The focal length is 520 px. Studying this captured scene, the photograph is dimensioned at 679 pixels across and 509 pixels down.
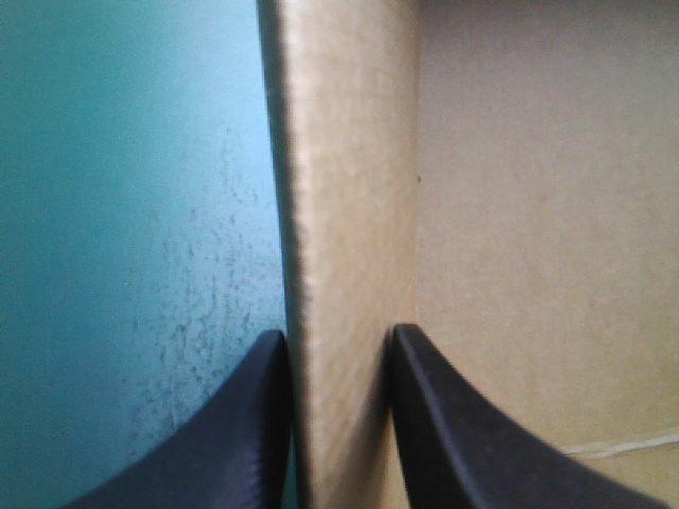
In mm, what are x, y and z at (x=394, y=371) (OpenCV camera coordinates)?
(12, 30, 111)

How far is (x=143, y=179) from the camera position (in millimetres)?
374

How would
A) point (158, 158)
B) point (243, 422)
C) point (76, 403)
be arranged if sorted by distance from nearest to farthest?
point (243, 422) < point (76, 403) < point (158, 158)

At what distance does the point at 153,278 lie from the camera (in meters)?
0.343

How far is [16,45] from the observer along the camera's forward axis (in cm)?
40.4

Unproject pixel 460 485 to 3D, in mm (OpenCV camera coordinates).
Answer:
(15, 30, 63)

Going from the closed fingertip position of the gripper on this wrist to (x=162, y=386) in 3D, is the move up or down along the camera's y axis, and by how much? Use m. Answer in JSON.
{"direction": "down", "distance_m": 0.063}

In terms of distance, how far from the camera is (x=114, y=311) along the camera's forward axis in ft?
1.079

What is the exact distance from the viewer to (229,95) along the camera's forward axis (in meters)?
0.425

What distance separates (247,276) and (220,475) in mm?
296

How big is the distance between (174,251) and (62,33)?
0.211 meters

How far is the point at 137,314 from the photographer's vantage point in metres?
0.331

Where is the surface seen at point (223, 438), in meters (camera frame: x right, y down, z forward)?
(-0.016, 0.030, 0.075)

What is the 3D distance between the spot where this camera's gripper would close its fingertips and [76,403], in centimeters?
24.4

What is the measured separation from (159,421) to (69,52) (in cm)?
28.9

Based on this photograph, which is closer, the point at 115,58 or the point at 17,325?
the point at 17,325

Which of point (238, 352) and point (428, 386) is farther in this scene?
point (238, 352)

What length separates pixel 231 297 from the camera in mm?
348

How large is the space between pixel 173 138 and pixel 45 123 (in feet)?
0.288

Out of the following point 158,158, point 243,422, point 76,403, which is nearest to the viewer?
point 243,422

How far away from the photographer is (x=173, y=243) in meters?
0.357

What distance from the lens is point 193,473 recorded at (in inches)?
2.61

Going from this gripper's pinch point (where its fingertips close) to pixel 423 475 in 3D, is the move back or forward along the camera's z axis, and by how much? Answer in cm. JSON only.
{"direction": "back", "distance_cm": 3.2}

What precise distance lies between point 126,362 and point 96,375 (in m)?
0.018

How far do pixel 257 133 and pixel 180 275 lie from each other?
131 millimetres

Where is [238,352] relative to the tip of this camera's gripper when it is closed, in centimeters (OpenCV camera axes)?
(-6.3, 4.7, 21.3)

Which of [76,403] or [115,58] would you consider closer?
[76,403]
